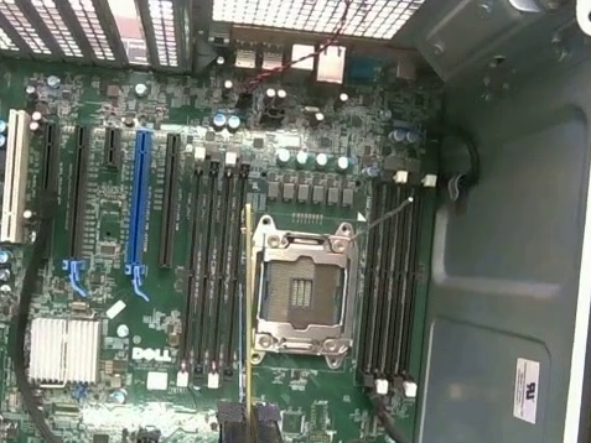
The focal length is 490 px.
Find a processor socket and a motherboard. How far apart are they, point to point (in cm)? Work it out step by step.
Processor socket: pixel (306, 270), depth ~ 33.9 cm
Motherboard: pixel (174, 173), depth ~ 33.1 cm
Offset across the image ~ 11.2 cm
Depth offset = 33.9 - 33.1 = 0.8 cm
Straight-line distance = sqrt(offset across the image**2 + depth offset**2) = sqrt(11.2**2 + 0.8**2) = 11.2 cm
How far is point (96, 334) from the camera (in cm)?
32.7
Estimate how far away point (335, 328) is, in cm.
33.9
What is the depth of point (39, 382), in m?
0.33
